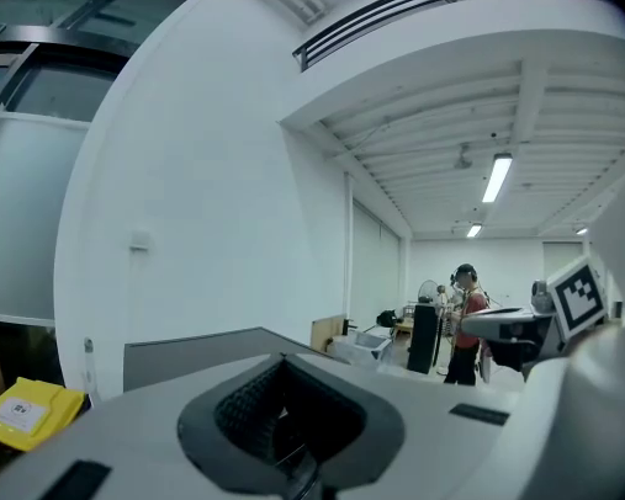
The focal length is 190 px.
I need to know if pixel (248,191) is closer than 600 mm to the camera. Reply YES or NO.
NO
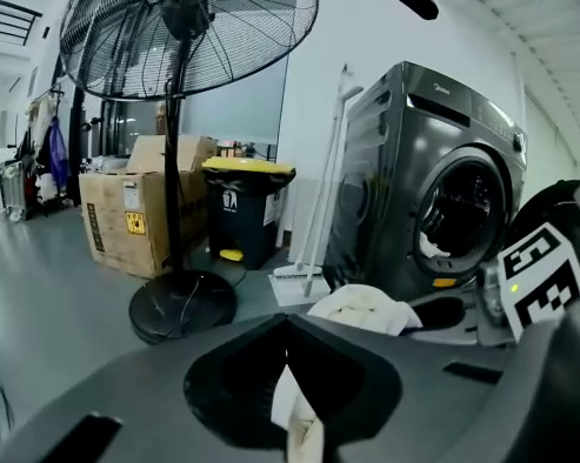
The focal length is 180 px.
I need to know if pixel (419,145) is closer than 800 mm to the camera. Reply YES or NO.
YES
